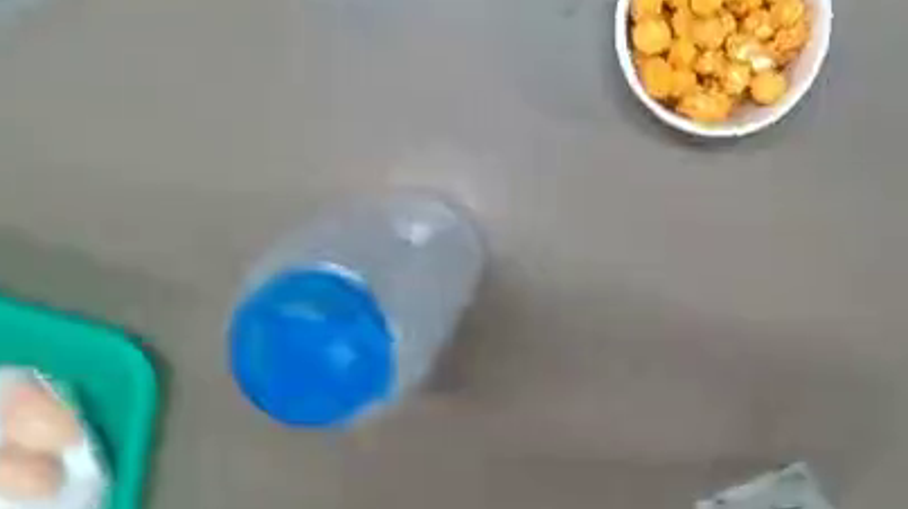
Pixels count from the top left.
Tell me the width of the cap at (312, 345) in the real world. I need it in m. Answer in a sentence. The cap at (312, 345) has a width of 0.065 meters.
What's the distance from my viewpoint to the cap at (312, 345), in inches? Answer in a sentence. Seen from the camera, the cap at (312, 345) lies at a depth of 13.2 inches.
